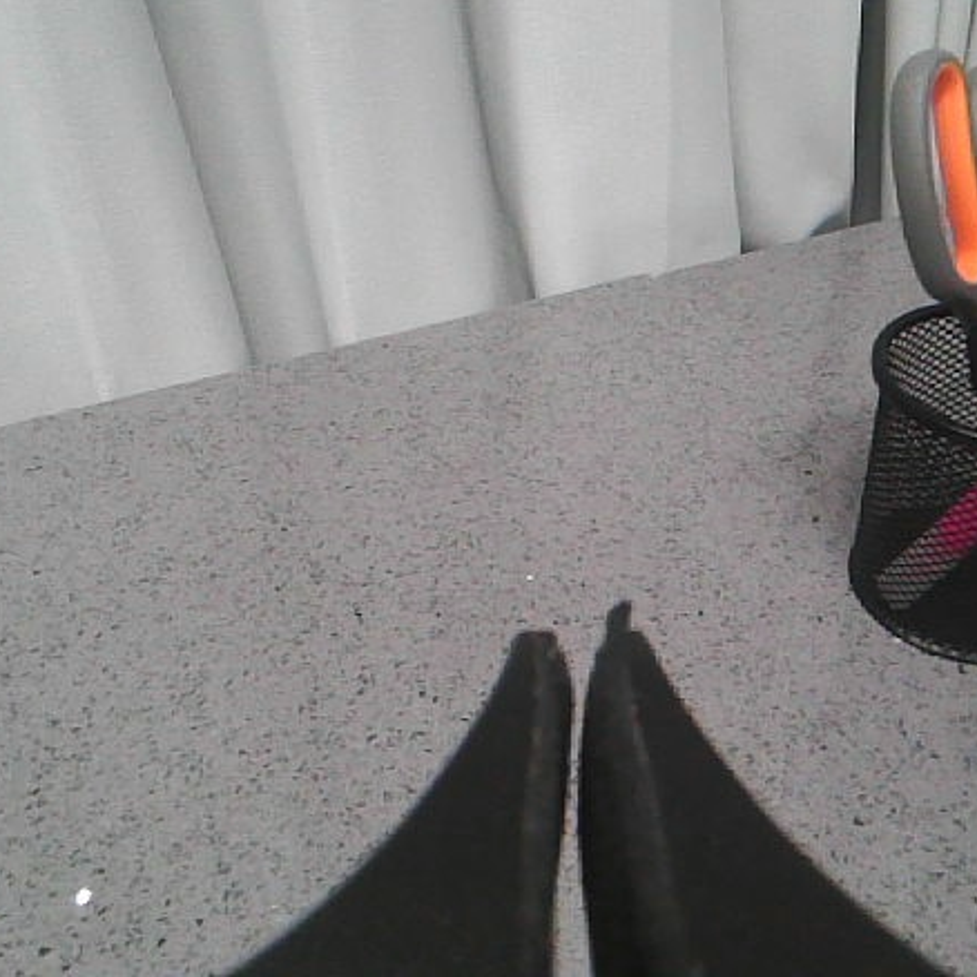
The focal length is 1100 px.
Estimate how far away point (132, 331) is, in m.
0.501
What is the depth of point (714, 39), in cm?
56.3
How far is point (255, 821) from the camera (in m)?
0.334
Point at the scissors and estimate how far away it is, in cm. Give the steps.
Position in the image: (962, 128)
Opposite edges: (963, 65), (963, 320)
Apparent size = 320 - 65 = 255 px
True size ≈ 6.9 cm
Distance from the camera = focal length × true size / apparent size = 1100 × 6.9 / 255 = 29.8 cm
